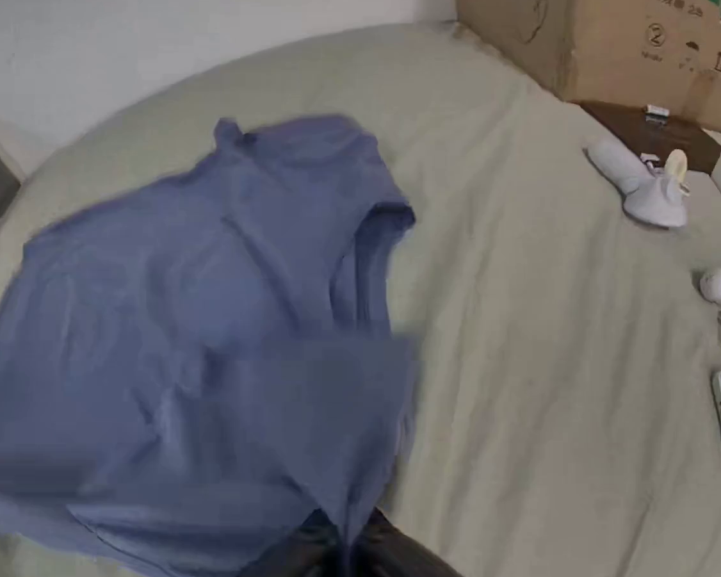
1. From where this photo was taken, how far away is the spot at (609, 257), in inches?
Maybe 10.5 in.
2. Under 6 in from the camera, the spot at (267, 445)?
no
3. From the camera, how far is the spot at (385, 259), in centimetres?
Depth: 29.5 cm.
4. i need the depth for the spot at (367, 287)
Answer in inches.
10.8 in, roughly.
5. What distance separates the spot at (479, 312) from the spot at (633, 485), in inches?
Straight line: 6.2 in.
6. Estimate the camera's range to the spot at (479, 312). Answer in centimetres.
About 25.2 cm from the camera.
